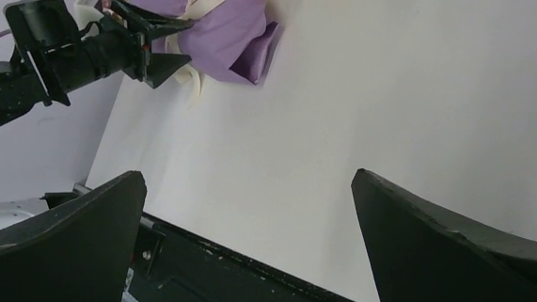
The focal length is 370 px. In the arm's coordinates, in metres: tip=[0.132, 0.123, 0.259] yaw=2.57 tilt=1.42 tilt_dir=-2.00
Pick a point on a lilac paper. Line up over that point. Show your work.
Lilac paper: pixel (229, 42)
Where the gripper would land: (443, 246)
Offset right in the image ≈ -0.187 m
Offset up in the image ≈ 0.280 m
Image right, in the arm's axes = (cos(yaw), sin(yaw)) = (cos(2.57), sin(2.57)) = (-0.841, 0.541)
Image up, in the arm's axes = (-sin(yaw), cos(yaw)) = (-0.541, -0.841)
Move = offset right × image right + offset up × image up = -0.187 × (-0.841, 0.541) + 0.280 × (-0.541, -0.841) = (0.006, -0.337) m
New position = tip + move = (0.132, 0.123) + (0.006, -0.337) = (0.138, -0.214) m
Distance to move = √(0.006² + (-0.337)²) = 0.337 m
Lined up before the move (within 0.02 m)? 0.337 ≥ 0.02, so no
